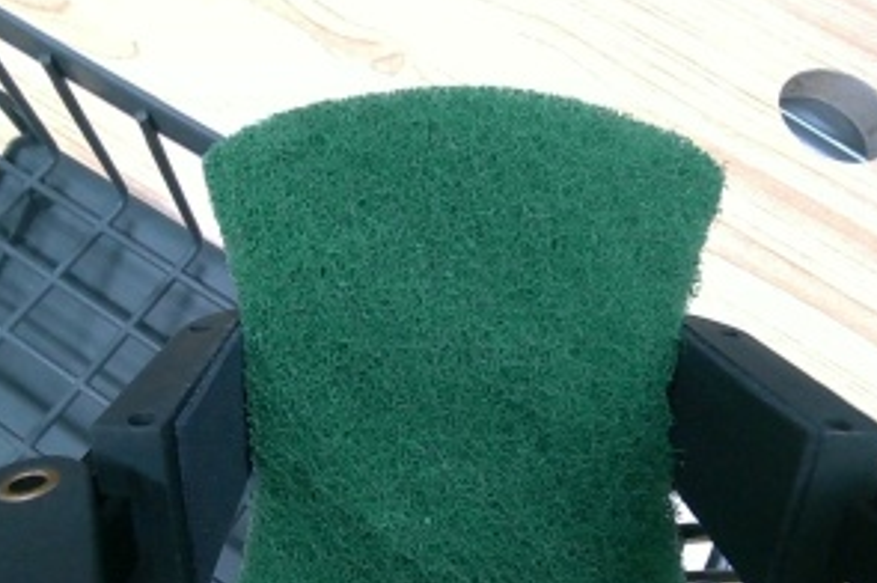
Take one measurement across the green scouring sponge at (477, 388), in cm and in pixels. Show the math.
Physical span: about 5.5 cm
Edges: (246, 387), (663, 389)
Apparent span = sqrt((663 - 246)^2 + (389 - 387)^2) = 417 px
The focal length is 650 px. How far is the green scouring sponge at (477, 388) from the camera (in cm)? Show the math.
Distance from the camera = focal length * physical span / apparent span = 650 * 5.5 / 417 = 8.6 cm
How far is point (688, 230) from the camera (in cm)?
8.0
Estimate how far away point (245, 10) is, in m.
0.280
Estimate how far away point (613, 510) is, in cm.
8.2
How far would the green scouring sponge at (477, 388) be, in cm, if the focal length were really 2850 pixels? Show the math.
Distance from the camera = focal length * physical span / apparent span = 2850 * 5.5 / 417 = 37.6 cm
